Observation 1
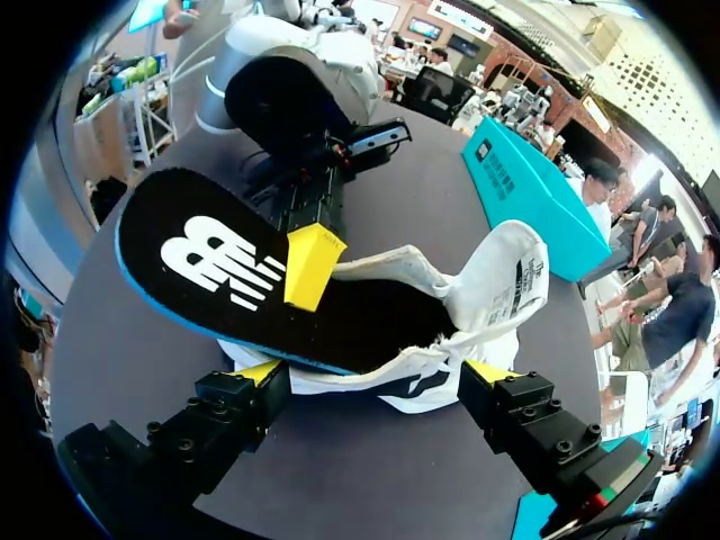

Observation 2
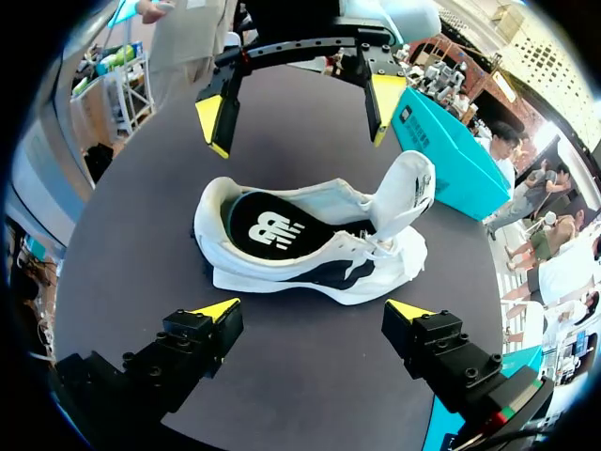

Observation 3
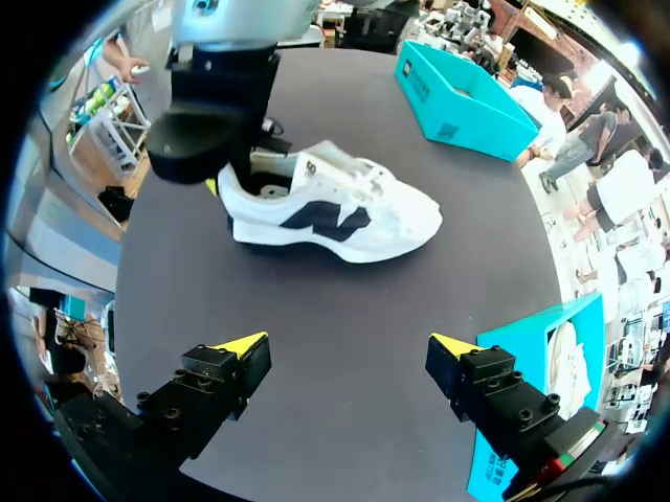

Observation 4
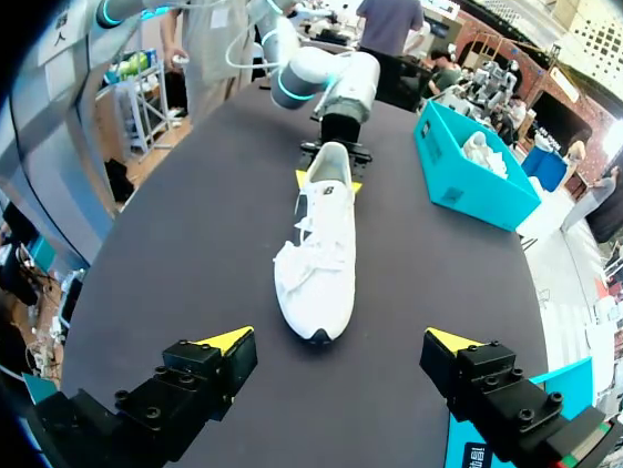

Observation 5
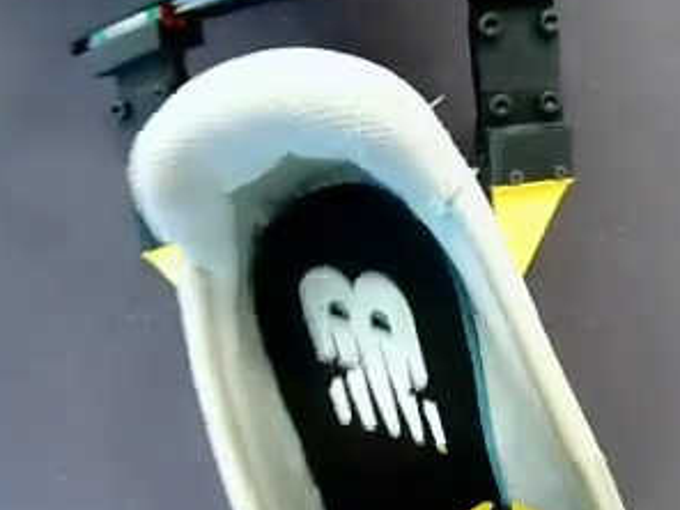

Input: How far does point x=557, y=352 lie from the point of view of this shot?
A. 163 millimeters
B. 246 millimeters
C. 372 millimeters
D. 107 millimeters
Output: A. 163 millimeters
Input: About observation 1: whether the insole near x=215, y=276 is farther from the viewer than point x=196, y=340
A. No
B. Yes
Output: A. No
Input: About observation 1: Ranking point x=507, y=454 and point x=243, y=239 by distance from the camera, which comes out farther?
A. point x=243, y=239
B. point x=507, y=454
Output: B. point x=507, y=454
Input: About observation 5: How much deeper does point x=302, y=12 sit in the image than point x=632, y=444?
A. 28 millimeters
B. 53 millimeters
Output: A. 28 millimeters
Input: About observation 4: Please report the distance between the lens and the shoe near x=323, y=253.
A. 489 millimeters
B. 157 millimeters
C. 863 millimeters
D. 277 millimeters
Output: D. 277 millimeters
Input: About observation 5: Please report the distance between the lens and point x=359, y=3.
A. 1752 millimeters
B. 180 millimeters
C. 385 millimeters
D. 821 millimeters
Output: B. 180 millimeters
